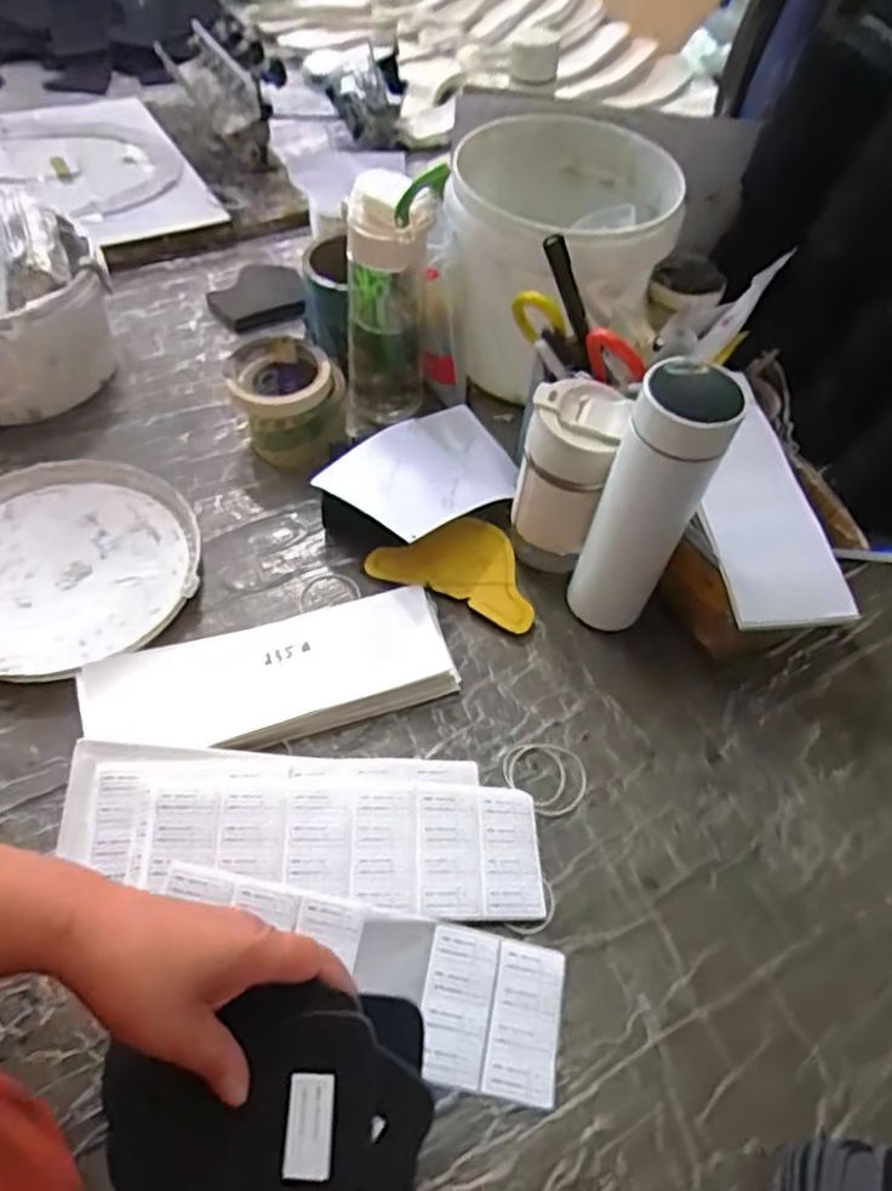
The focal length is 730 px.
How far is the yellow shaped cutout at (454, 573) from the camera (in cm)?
63.6
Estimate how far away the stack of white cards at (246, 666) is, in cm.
55.0
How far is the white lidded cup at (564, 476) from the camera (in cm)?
60.0
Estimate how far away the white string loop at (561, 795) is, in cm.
53.6
